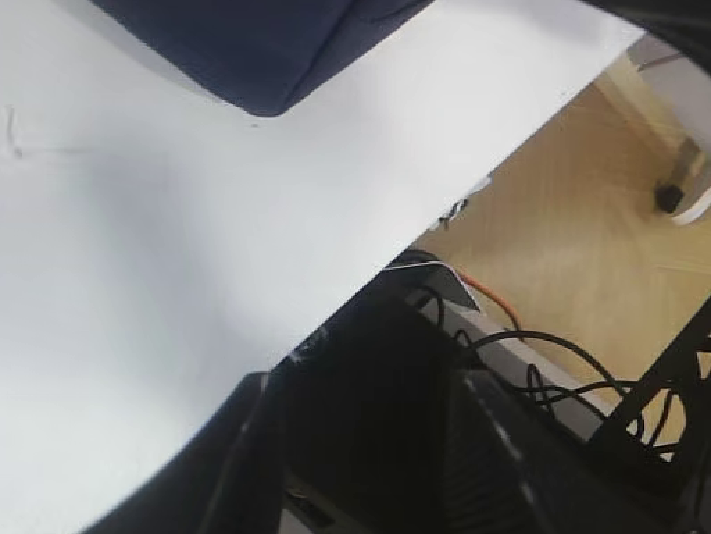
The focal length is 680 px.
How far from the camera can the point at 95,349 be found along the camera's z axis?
0.960 feet

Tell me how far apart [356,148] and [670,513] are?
38.6 centimetres

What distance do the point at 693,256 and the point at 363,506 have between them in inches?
41.91

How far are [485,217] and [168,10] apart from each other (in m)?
1.059

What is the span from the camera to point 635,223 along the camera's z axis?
1383 mm

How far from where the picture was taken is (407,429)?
2.434 ft

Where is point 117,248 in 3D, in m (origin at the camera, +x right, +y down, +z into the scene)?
(-0.102, -0.008, 0.294)

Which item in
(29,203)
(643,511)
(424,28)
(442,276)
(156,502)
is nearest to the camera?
(156,502)

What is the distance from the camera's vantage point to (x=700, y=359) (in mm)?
537

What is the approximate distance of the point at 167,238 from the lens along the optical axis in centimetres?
30.2

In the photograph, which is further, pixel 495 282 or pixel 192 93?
pixel 495 282

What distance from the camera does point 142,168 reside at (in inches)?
11.66

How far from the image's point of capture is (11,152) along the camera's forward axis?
277mm

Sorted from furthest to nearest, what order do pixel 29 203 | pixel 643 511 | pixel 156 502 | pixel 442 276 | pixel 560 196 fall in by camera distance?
pixel 560 196 → pixel 442 276 → pixel 643 511 → pixel 29 203 → pixel 156 502

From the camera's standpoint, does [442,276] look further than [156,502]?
Yes

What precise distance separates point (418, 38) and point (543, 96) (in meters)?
0.082

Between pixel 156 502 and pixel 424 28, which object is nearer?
pixel 156 502

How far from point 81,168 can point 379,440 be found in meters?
0.522

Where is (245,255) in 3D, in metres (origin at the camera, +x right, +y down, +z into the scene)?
(-0.051, -0.005, 0.315)

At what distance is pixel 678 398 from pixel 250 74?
458mm

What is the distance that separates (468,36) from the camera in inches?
14.14

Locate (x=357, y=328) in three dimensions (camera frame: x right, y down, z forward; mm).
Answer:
(3, 78, 867)

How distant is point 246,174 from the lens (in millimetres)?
314
